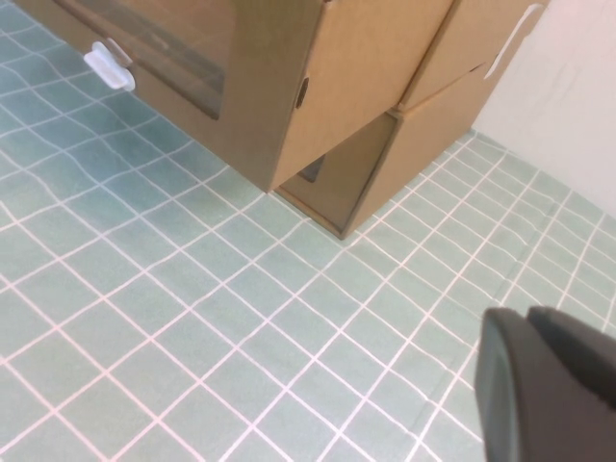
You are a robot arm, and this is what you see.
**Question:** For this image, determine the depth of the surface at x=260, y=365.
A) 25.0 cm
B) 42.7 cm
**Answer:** B) 42.7 cm

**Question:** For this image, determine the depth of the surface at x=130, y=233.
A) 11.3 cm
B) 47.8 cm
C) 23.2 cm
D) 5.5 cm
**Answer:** B) 47.8 cm

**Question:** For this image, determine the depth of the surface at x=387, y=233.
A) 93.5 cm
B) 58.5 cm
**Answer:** B) 58.5 cm

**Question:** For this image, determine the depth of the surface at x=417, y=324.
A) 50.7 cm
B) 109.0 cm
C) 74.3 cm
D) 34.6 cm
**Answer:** A) 50.7 cm

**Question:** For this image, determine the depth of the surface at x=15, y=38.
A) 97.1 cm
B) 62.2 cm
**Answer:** B) 62.2 cm

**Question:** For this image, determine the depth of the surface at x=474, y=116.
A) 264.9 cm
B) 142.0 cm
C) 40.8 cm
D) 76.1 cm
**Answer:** D) 76.1 cm

